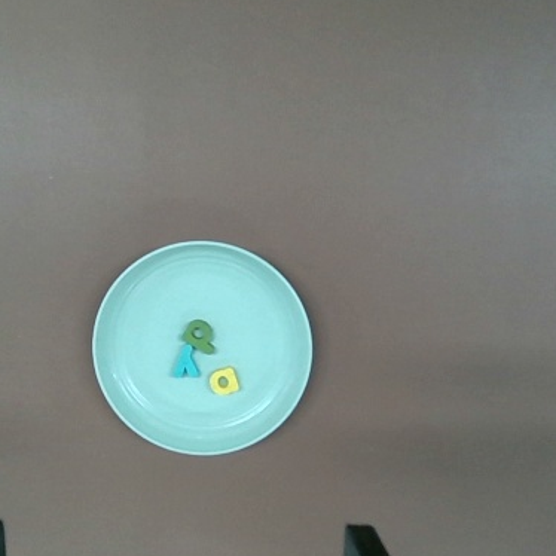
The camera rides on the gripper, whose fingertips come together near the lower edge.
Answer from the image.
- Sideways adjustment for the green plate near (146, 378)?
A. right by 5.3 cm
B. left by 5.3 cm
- B. left by 5.3 cm
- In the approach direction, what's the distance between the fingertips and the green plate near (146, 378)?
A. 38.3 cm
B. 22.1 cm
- A. 38.3 cm
